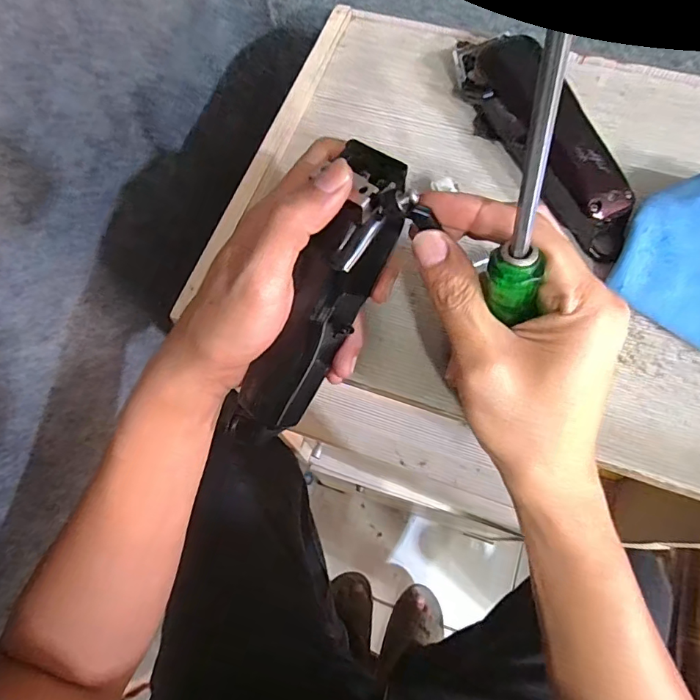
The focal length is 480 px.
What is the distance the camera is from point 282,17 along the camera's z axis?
46.7 cm

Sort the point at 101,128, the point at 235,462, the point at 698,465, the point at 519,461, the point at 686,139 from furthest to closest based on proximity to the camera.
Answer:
the point at 235,462
the point at 101,128
the point at 686,139
the point at 698,465
the point at 519,461

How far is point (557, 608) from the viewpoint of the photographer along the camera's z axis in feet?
0.800

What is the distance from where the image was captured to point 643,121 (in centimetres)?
34.6

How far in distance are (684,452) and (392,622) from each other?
82.1cm

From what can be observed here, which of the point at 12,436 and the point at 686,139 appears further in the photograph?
the point at 12,436

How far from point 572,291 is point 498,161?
7.39 inches

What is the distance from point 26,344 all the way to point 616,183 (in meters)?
0.426

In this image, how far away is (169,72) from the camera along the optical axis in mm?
442

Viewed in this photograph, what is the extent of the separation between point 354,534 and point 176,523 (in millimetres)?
859

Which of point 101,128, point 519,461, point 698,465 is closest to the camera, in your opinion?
point 519,461

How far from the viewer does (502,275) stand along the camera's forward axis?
19.9cm

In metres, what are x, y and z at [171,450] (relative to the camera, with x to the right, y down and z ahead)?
(-0.106, 0.060, 0.286)

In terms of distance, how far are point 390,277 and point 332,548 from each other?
3.246 ft

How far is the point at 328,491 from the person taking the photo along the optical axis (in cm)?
113.8

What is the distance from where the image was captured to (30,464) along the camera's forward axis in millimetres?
411

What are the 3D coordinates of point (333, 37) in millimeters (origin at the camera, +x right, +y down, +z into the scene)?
(-13, -247, 383)

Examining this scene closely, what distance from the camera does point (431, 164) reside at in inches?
13.66

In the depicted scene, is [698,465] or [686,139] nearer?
[698,465]

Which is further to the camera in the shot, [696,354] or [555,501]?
[696,354]

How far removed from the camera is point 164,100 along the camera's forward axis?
1.462ft

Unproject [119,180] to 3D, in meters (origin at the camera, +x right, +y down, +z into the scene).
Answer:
(-0.198, -0.146, 0.417)

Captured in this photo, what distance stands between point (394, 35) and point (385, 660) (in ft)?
3.012
